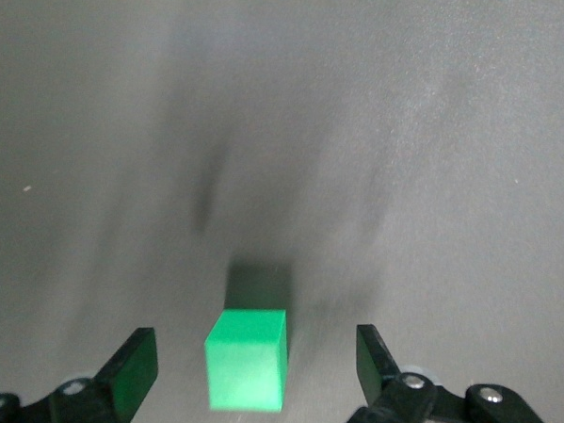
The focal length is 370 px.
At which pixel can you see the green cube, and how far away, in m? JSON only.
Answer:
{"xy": [247, 372], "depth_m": 0.170}

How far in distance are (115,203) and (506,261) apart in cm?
20.7

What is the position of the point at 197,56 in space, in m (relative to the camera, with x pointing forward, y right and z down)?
(0.183, -0.043, -0.078)

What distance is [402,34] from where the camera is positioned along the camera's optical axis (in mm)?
173

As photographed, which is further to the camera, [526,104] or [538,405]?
[538,405]

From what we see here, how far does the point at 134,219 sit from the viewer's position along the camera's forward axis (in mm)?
199

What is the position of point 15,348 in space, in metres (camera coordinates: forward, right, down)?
(0.215, -0.159, 0.082)

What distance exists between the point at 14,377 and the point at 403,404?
0.23 m

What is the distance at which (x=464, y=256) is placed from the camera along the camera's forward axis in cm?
18.6

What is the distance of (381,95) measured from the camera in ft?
0.59

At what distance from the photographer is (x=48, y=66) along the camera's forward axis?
190 mm

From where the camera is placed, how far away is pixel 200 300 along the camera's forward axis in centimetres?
20.2

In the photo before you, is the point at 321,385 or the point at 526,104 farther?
the point at 321,385

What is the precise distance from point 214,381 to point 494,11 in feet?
0.71

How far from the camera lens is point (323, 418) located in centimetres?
20.5

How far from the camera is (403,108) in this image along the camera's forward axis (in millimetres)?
179

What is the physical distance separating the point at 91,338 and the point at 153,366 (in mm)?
85
